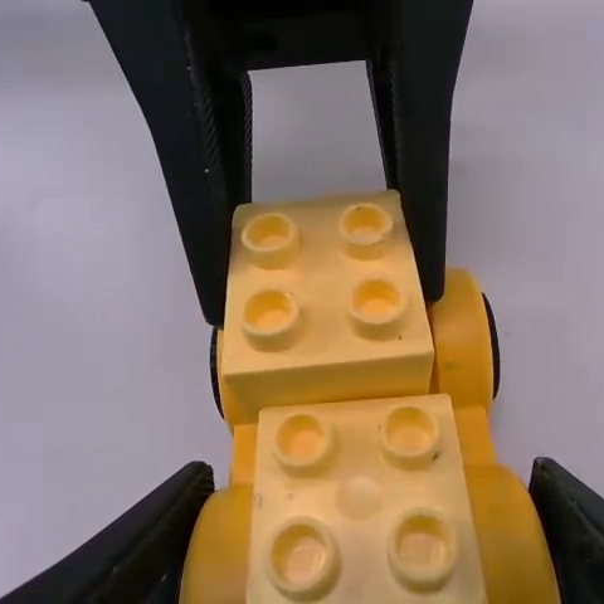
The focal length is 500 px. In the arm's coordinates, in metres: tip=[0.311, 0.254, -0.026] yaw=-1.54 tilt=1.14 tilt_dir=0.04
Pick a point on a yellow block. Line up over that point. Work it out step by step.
Yellow block: at (458, 320)
Going straight down, the gripper lands at: (370, 488)
Gap right in the image ≈ 0.018 m
Gap up in the image ≈ 0.027 m
Image right, in the arm's axes = (cos(yaw), sin(yaw)) = (cos(-1.54), sin(-1.54)) = (0.031, -1.000)
Image up, in the arm's axes = (-sin(yaw), cos(yaw)) = (1.000, 0.031)
Move = gap right · image right + gap up · image up = 0.018 · (0.031, -1.000) + 0.027 · (1.000, 0.031) = (0.028, -0.017) m
New position = tip + move = (0.311, 0.254) + (0.028, -0.017) = (0.339, 0.237) m
Distance to move = √(0.028² + (-0.017)²) = 0.033 m
Lined up before moving (within 0.02 m)? 0.033 ≥ 0.02, so no
